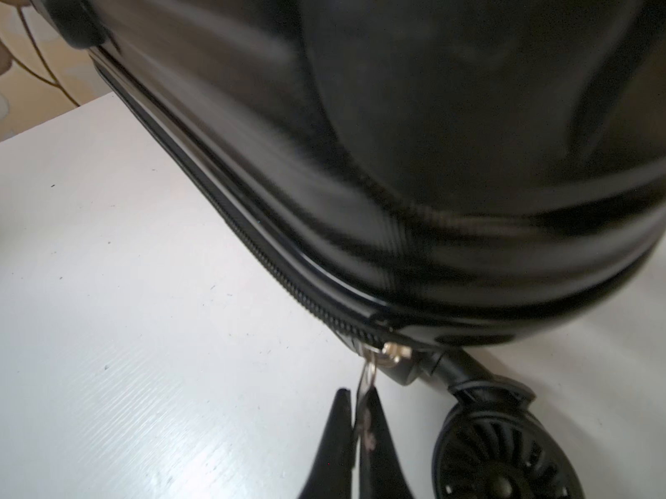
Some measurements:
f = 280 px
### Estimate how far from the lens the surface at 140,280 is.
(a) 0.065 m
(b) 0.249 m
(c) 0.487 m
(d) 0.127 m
(b) 0.249 m

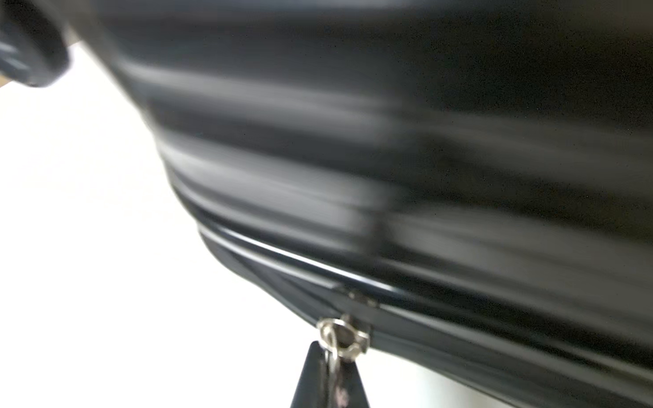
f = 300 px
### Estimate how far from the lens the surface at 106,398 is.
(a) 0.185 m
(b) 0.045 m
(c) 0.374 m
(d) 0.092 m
(a) 0.185 m

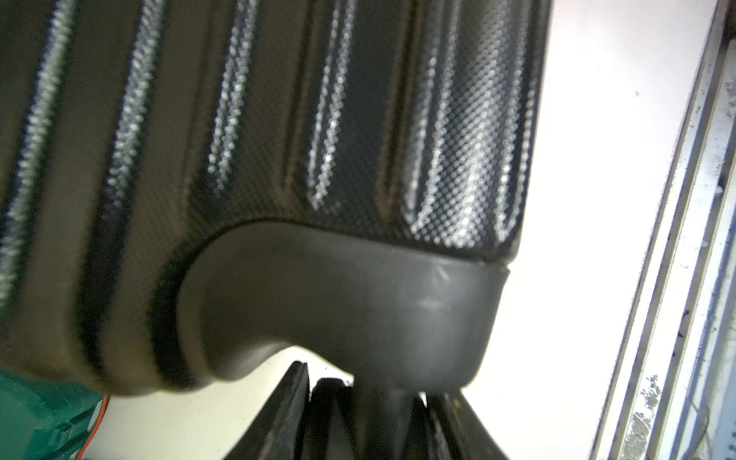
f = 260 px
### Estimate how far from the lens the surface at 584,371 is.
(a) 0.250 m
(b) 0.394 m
(a) 0.250 m

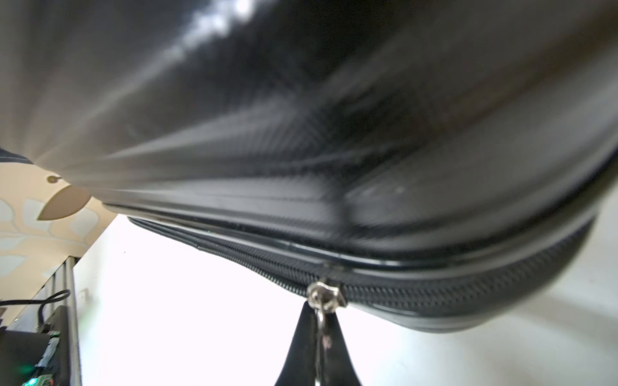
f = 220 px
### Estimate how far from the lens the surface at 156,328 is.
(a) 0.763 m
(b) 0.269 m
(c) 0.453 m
(b) 0.269 m

